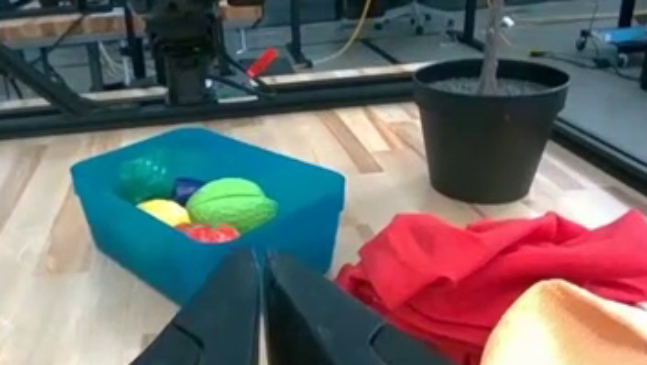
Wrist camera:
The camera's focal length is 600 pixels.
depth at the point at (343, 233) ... 486 mm.
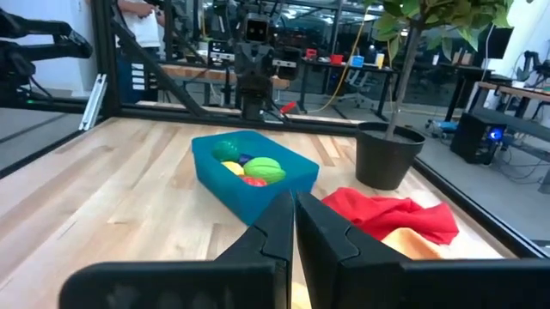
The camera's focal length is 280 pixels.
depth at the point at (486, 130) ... 2883 mm.
